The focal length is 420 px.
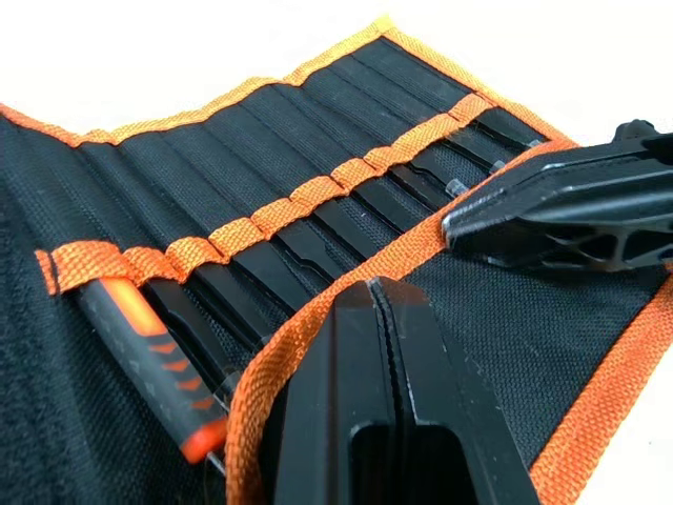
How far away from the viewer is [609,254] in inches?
4.17

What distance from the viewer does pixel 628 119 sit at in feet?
0.535

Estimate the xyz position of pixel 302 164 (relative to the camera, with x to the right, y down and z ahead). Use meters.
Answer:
(-0.011, -0.028, 0.132)

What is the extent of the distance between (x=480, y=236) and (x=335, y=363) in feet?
0.209

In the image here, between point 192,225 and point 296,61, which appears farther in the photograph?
point 296,61

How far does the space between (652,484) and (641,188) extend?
0.071m

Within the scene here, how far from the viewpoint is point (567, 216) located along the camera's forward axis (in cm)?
10.3

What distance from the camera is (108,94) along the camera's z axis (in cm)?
14.7

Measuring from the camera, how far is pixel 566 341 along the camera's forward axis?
0.349ft

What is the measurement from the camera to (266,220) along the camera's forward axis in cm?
11.6

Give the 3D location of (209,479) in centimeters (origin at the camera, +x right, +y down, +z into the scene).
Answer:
(-2.3, 4.2, 7.5)

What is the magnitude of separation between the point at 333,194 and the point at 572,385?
0.080m

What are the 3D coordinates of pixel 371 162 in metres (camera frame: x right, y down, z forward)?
(0.011, -0.029, 0.135)

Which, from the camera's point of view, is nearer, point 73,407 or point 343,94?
point 73,407

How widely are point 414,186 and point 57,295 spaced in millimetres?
99

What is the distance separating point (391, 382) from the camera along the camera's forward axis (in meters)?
0.063

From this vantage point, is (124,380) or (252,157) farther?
(252,157)

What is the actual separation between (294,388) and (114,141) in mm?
111

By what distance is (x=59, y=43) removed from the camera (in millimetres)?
177

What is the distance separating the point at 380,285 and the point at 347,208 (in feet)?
0.140

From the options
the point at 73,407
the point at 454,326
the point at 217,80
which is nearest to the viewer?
the point at 73,407

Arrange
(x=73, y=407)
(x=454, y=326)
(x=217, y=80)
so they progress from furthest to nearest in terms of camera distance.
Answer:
1. (x=217, y=80)
2. (x=454, y=326)
3. (x=73, y=407)

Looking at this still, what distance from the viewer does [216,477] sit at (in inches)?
2.96
